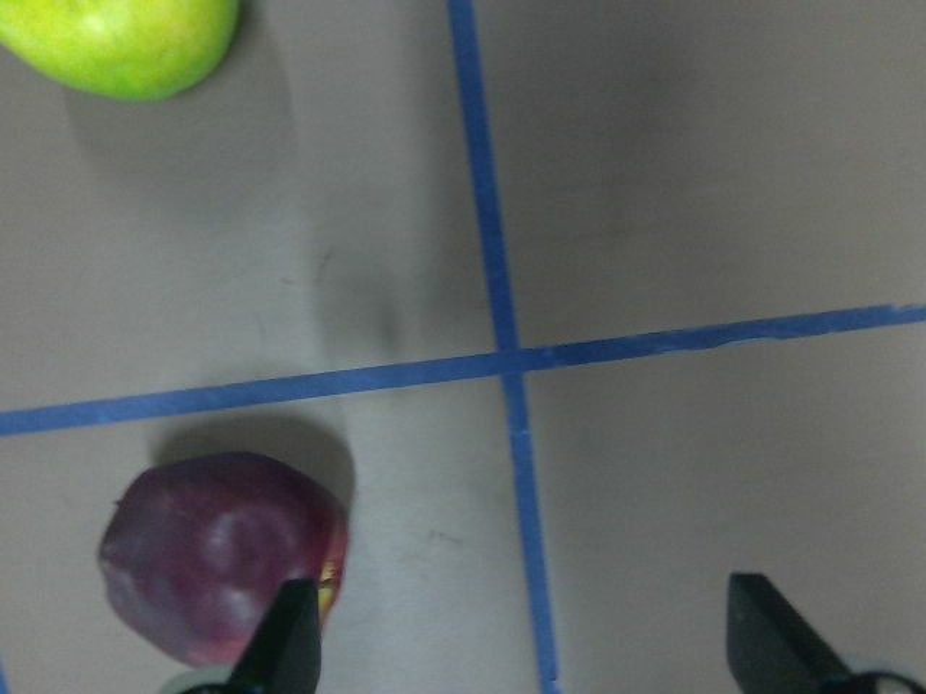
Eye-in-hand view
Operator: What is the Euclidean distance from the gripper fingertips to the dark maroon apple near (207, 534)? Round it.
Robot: 12 cm
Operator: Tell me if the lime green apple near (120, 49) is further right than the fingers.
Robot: no
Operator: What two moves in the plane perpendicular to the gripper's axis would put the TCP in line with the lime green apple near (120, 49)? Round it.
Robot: left: 12 cm, up: 14 cm
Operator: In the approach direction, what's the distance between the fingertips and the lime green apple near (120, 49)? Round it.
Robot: 6 cm
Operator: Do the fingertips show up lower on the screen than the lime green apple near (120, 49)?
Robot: yes
